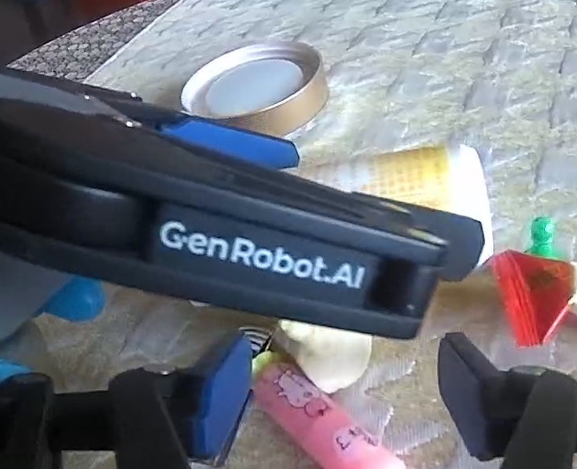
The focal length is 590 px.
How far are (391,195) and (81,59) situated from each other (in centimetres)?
38.1

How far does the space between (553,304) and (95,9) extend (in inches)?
92.75

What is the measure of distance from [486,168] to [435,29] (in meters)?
0.14

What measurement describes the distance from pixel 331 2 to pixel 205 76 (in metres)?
0.14

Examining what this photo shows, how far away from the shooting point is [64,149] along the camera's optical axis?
0.277 feet

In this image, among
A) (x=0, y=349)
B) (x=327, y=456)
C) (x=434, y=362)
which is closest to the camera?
(x=0, y=349)

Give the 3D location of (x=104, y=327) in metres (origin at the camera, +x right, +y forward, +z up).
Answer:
(-0.075, 0.234, -0.038)

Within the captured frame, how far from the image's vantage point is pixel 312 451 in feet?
0.53

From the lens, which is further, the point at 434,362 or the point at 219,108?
the point at 219,108

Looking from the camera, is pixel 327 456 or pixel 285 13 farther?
pixel 285 13

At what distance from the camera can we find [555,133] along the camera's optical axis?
24.6cm

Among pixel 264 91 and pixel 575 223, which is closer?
pixel 575 223

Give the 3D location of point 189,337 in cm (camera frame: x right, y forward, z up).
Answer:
(-3.7, 21.9, -3.9)

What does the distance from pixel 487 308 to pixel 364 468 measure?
0.07 m

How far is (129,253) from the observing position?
0.306 ft

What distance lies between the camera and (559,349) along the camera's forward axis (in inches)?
6.80

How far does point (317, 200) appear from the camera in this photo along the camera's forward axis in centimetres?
10.8

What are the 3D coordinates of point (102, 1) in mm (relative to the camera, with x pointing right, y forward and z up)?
(-771, 2204, 928)

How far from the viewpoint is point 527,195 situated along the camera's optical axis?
224 mm

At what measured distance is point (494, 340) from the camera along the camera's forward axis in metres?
0.18

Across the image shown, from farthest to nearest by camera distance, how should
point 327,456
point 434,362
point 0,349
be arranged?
point 434,362
point 327,456
point 0,349

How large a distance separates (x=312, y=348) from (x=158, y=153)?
0.320 feet

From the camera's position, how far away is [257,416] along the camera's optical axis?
0.609ft
